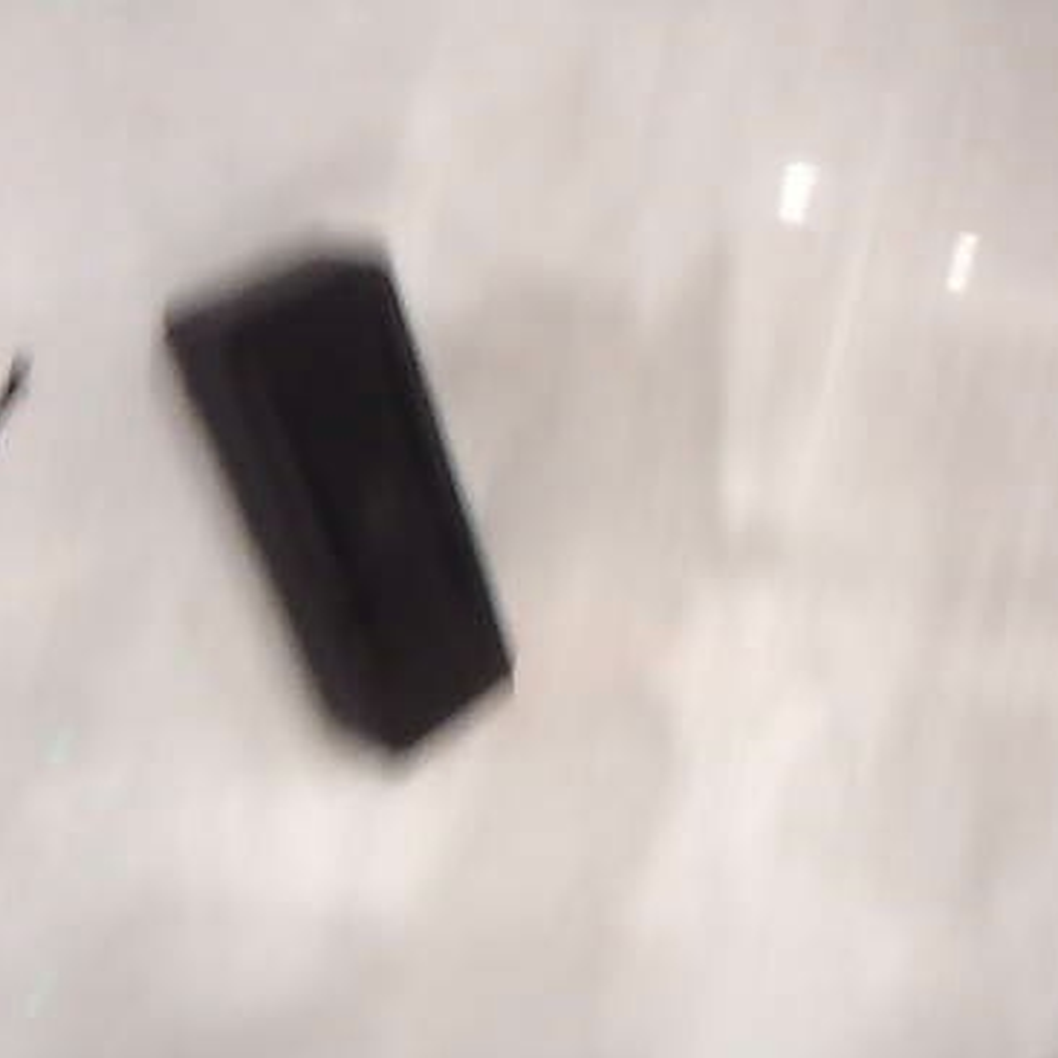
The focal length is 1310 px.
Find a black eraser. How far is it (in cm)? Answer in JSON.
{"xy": [333, 489], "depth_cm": 31.7}
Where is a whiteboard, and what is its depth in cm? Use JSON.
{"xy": [833, 724], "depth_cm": 52.7}
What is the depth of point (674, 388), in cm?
41.7
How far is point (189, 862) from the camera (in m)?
0.351
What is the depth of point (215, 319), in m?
0.294
